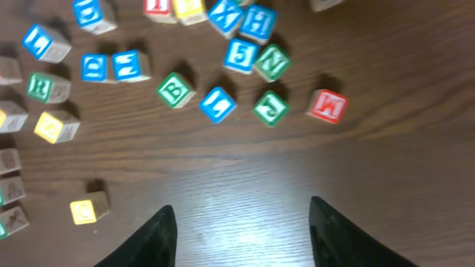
From the camera's perspective, is 'to the left of the blue block at column 218, row 104' a wrong description of where the wooden block at column 56, row 128 is?
(a) yes
(b) no
b
Which way, left or right in the image, would the wooden block at column 56, row 128 be shoved if the blue block at column 218, row 104 were pushed straight into it?
(a) left
(b) right
a
